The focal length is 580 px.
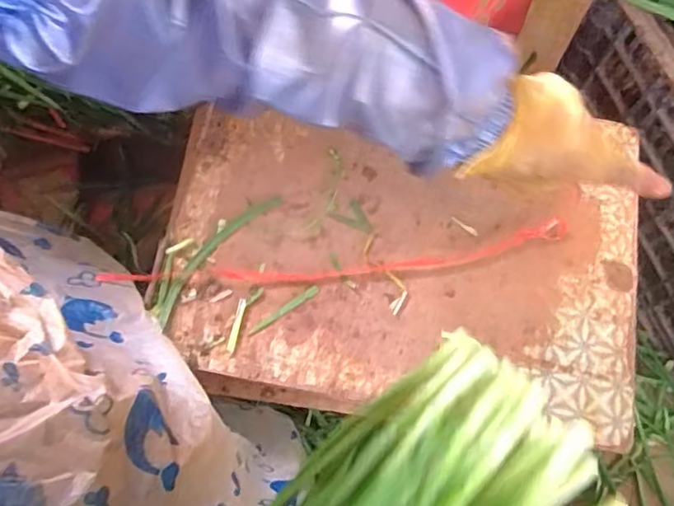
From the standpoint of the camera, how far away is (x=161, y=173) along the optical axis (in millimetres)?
836

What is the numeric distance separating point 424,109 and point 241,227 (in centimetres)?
25.7

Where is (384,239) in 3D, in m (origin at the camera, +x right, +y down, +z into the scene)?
(0.045, -0.013, 0.548)

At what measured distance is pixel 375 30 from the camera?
307 mm

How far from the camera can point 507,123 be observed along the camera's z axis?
1.140ft

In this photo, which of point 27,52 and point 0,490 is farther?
point 0,490

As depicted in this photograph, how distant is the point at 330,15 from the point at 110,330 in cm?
31.7

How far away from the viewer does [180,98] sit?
1.085 ft

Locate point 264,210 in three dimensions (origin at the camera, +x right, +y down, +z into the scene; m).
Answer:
(-0.069, -0.041, 0.552)

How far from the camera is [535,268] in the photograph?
0.530m

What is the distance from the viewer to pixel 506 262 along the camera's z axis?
0.533 m

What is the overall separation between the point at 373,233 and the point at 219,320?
0.164 m

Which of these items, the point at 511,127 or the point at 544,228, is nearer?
the point at 511,127

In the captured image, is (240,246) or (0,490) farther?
(240,246)

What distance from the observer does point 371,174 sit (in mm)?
563

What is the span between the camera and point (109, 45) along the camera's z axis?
0.281 meters

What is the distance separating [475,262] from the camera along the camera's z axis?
1.757ft

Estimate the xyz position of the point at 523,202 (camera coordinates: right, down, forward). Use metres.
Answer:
(0.180, -0.049, 0.556)

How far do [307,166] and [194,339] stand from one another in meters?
0.195

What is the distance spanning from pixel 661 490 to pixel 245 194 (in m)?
0.641

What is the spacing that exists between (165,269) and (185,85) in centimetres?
25.4

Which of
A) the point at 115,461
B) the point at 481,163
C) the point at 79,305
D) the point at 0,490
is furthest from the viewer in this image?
the point at 79,305

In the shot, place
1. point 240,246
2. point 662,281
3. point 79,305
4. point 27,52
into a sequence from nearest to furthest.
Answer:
point 27,52 < point 79,305 < point 240,246 < point 662,281
